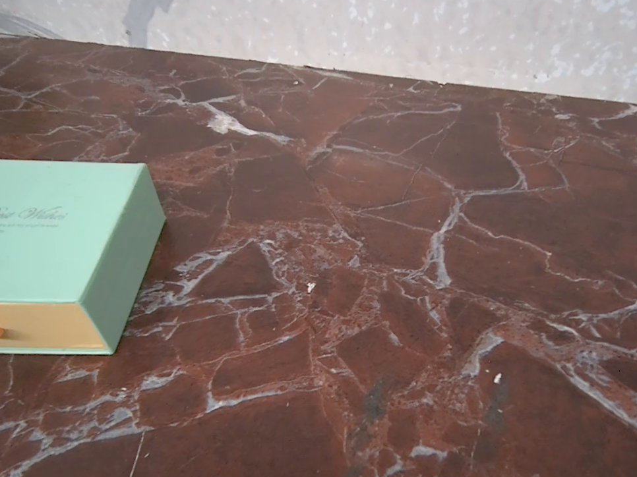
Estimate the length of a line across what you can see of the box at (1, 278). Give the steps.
True size ≈ 9.6 cm
Edges: (1, 352), (3, 160)
Size in the image = √((3 - 1)² + (352 - 160)²) = 192 px
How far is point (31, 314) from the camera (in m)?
0.181
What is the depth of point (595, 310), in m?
0.236
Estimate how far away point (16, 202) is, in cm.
21.1
